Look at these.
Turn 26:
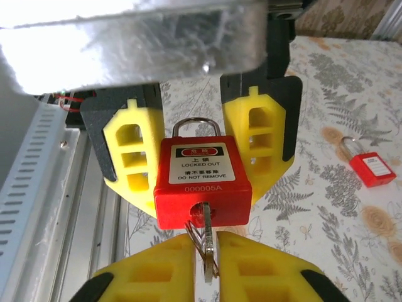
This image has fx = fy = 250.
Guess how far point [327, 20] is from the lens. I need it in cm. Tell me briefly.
About 69.9 cm from the camera.
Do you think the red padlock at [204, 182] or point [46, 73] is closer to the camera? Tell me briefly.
Point [46, 73], it seems.
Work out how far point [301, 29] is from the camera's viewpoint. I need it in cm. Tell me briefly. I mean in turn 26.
The camera is 70.9 cm from point [301, 29].
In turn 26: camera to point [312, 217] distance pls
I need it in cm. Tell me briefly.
Approximately 30.1 cm.
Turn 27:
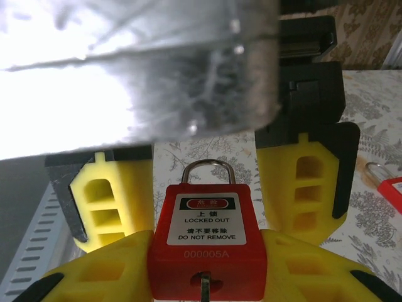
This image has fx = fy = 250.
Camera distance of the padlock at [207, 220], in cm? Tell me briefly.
It's roughly 9.1 cm from the lens.
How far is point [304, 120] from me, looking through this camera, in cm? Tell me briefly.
Point [304, 120] sits about 8.5 cm away.
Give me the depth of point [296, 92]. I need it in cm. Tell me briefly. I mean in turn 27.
Close to 8.4 cm.
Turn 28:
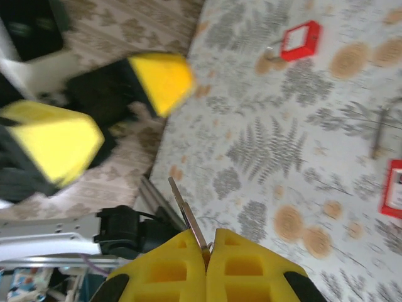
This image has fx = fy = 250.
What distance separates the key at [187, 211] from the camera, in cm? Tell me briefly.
Somewhere near 9.1 cm.
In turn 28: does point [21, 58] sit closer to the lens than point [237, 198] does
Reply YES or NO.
YES
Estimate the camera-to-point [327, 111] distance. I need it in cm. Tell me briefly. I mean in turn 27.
The depth is 8.5 cm.
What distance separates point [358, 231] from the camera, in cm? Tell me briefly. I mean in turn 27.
Somewhere near 29.6 cm.
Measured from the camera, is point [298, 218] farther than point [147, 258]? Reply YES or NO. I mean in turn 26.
YES
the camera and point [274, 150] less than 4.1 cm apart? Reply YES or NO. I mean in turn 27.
NO
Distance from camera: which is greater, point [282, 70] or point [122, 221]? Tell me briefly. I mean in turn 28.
The farther one is point [122, 221].
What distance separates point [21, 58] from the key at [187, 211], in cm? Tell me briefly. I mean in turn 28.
It comes to 17.8 cm.
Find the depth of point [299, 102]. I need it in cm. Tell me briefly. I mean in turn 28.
I'd say 31.4 cm.
